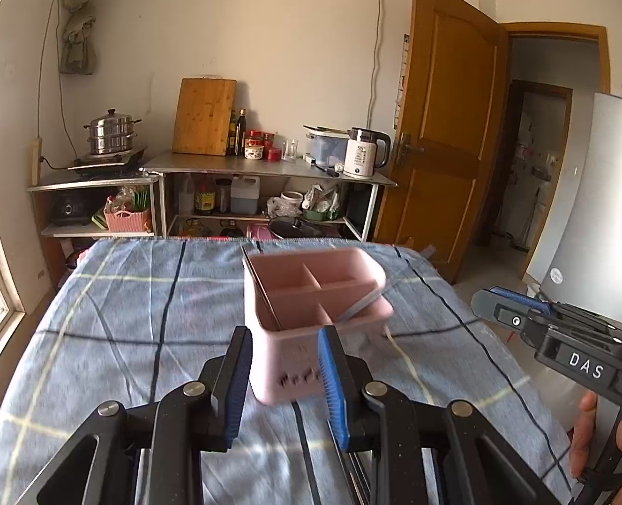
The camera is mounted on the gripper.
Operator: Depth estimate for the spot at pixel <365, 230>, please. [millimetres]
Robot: 1467 millimetres
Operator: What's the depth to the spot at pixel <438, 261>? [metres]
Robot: 1.855 metres
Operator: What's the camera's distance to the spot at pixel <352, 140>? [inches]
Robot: 50.2 inches
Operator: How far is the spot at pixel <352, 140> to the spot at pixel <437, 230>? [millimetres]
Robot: 846 millimetres
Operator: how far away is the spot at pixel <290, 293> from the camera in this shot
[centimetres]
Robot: 28.6 centimetres
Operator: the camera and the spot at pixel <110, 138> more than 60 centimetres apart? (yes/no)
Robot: yes
